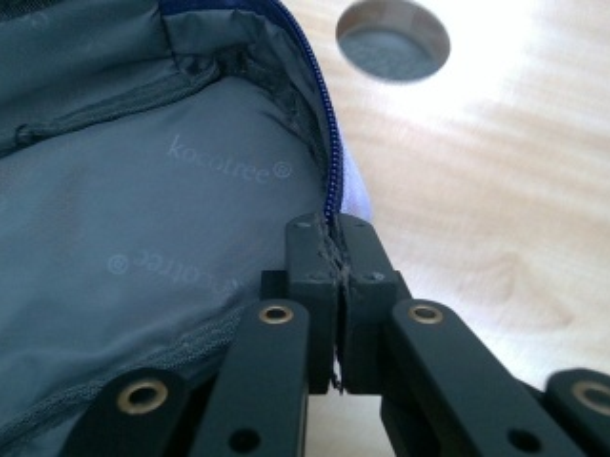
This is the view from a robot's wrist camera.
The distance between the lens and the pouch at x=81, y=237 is 13 cm.
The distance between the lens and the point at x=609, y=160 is 17 cm.
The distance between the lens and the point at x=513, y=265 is 15 cm.
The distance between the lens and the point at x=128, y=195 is 15 cm.
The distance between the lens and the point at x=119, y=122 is 16 cm.
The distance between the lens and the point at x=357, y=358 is 8 cm.
